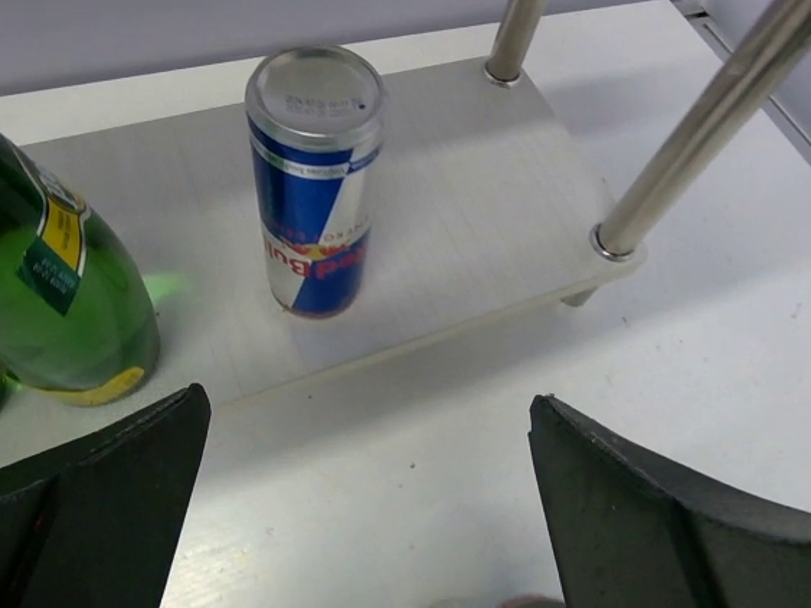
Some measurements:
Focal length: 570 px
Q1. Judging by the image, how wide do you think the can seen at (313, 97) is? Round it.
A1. 2 inches

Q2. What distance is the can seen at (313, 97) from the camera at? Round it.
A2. 8 inches

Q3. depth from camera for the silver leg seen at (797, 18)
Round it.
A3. 8 inches

